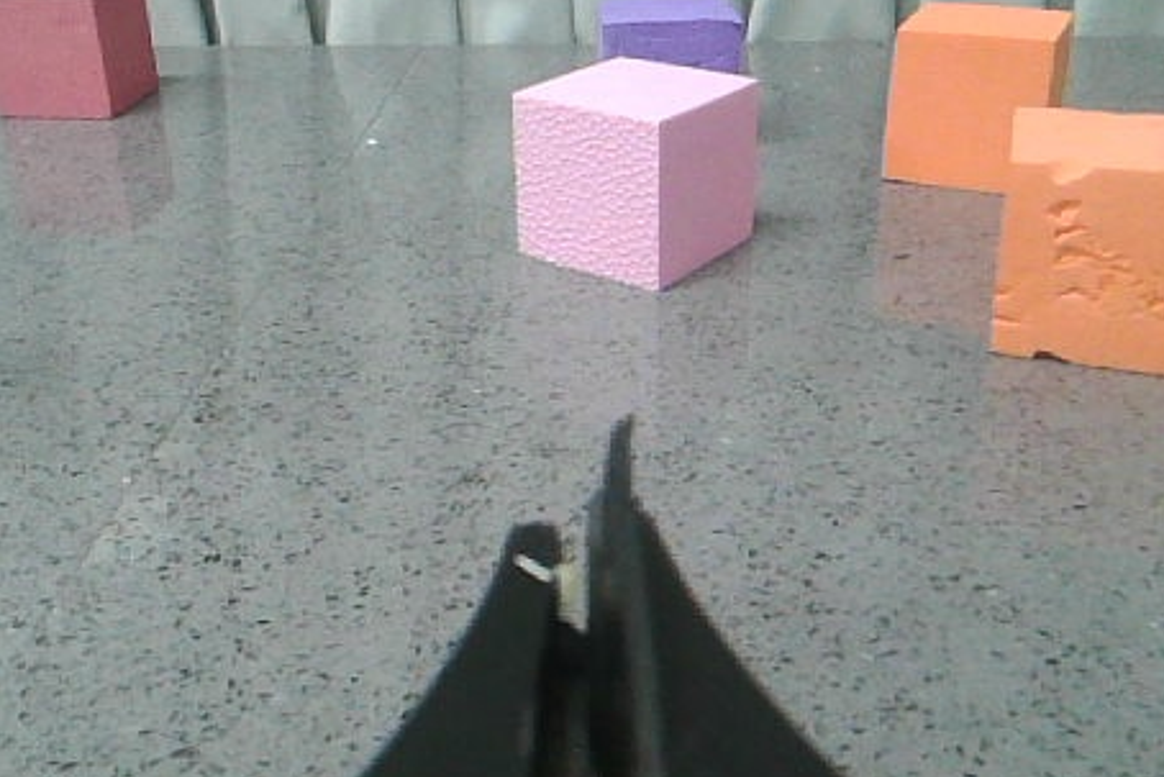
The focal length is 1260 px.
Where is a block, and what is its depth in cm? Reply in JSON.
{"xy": [1129, 211], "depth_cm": 34.1}
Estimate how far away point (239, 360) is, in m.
0.376
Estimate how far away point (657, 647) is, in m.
0.089
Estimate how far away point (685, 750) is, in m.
0.077
